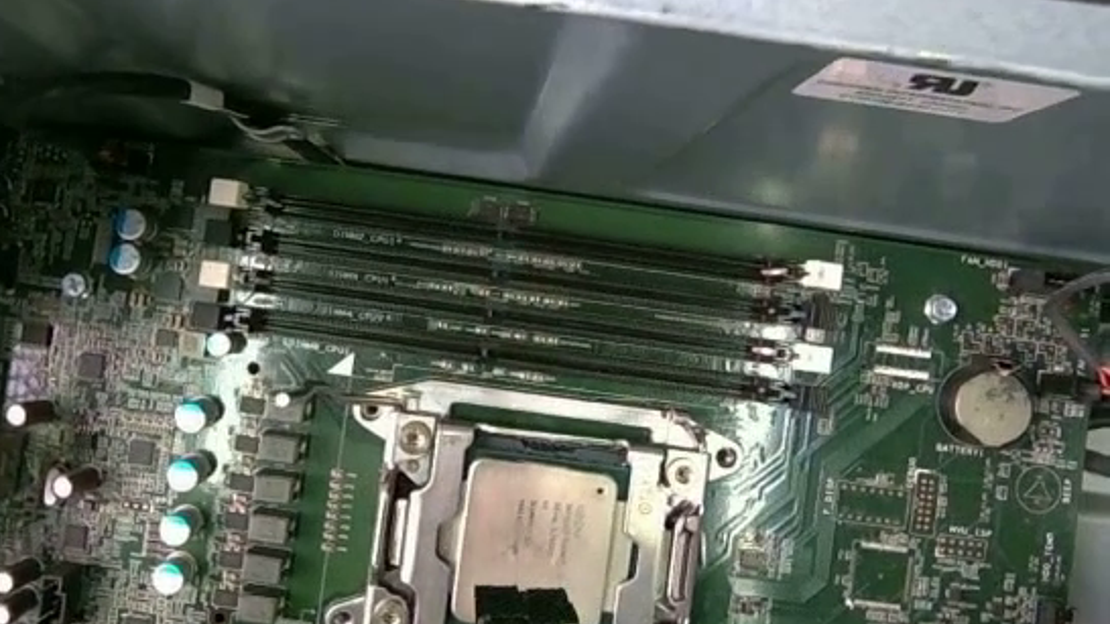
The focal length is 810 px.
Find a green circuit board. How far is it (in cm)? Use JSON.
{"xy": [862, 525], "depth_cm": 21.2}
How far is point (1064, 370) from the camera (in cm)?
21.2
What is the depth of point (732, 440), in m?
0.21
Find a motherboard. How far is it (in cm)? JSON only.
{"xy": [312, 403], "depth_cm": 21.1}
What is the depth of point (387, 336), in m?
0.21
